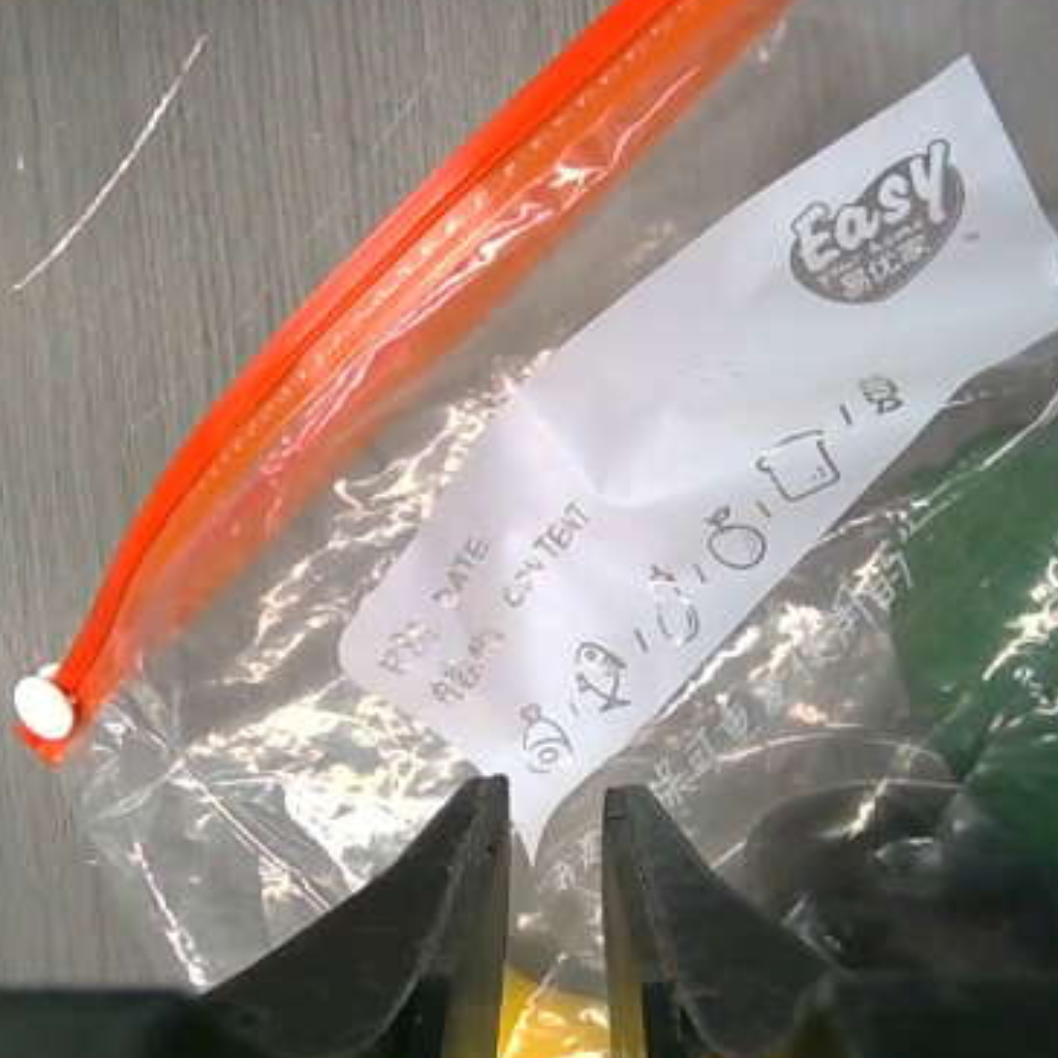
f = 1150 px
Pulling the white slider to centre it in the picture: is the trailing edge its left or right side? Left
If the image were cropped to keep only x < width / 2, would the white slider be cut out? No
